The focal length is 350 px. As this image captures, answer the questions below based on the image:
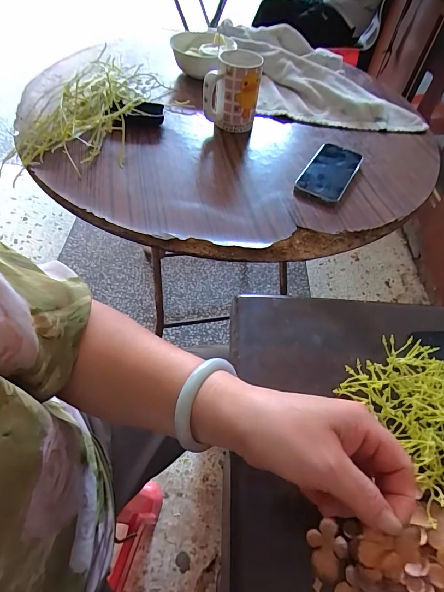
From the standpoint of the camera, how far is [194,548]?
0.890 m

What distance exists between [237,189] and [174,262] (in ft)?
3.056

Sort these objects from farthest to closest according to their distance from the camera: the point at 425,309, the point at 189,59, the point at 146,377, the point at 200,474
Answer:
the point at 200,474
the point at 189,59
the point at 425,309
the point at 146,377

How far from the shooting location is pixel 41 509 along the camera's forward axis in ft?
0.905

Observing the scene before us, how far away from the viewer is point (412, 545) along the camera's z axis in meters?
0.211

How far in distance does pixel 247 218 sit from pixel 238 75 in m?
0.285

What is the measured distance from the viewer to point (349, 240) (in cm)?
54.1

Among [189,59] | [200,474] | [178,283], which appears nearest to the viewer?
[189,59]

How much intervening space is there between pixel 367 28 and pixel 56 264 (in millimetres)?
2277

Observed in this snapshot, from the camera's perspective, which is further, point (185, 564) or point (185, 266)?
point (185, 266)

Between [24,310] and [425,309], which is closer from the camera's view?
[24,310]

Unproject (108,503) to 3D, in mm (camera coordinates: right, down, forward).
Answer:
(-134, 244, 413)

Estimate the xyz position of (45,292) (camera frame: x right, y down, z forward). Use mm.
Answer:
(-148, -3, 288)

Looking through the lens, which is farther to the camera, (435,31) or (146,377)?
(435,31)

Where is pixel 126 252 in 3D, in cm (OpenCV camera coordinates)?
(-41.6, -19.2, 151.0)

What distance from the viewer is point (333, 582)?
0.250m

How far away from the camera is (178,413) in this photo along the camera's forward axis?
0.845 ft

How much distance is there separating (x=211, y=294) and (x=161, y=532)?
2.645 ft

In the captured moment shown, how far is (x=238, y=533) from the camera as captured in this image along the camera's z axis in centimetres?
27.2

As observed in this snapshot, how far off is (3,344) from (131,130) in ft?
1.847

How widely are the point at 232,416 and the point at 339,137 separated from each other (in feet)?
2.260

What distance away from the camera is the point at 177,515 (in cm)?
93.2

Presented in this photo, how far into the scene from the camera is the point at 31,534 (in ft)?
0.901
